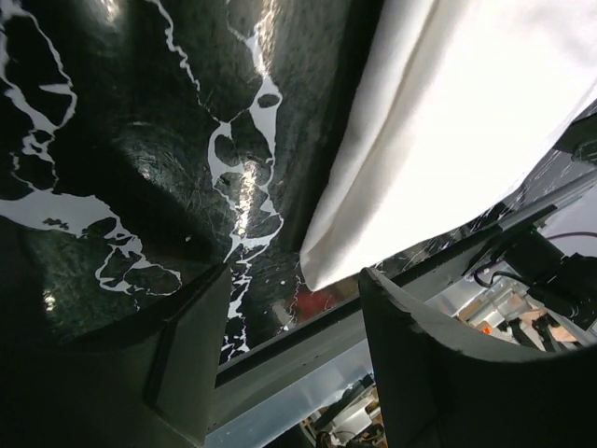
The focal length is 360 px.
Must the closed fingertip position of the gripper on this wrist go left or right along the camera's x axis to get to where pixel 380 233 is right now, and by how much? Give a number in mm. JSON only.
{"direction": "right", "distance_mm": 39}

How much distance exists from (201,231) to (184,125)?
4.7 centimetres

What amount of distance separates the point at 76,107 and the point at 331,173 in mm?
88

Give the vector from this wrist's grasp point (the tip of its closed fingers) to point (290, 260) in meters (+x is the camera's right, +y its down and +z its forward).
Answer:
(-0.003, -0.002, 0.043)

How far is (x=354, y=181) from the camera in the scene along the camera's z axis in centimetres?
14.3

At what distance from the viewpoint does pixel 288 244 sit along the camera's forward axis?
178mm

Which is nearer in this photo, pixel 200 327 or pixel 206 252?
pixel 200 327

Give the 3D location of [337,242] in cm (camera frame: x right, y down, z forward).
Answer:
(1.6, 0.7, 16.1)

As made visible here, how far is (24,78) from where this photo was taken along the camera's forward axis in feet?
0.228

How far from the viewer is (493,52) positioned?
0.128 meters

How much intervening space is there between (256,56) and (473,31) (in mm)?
69

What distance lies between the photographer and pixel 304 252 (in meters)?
0.179

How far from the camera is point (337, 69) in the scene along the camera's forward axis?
0.371 ft

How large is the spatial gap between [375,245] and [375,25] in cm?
9.8

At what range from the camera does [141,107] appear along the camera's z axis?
8.7 cm

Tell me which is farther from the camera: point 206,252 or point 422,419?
point 206,252

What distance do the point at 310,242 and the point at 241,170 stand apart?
0.205 ft

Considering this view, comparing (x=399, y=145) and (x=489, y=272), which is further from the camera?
(x=489, y=272)

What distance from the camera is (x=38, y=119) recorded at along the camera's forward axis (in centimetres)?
7.6

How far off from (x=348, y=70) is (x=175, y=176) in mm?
64

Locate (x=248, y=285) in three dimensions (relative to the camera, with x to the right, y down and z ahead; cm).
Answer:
(-2.6, 2.9, 18.6)

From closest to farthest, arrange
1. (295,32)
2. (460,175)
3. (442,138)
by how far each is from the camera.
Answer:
1. (295,32)
2. (442,138)
3. (460,175)

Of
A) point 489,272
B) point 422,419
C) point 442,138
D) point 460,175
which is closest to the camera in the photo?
point 422,419

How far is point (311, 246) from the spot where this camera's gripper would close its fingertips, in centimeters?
2.7

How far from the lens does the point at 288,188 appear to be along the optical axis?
14.4 cm

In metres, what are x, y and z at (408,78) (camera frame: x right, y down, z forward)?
(0.033, -0.046, 0.111)

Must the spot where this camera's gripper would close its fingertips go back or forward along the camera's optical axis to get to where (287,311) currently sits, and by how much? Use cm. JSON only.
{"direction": "forward", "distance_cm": 9.7}
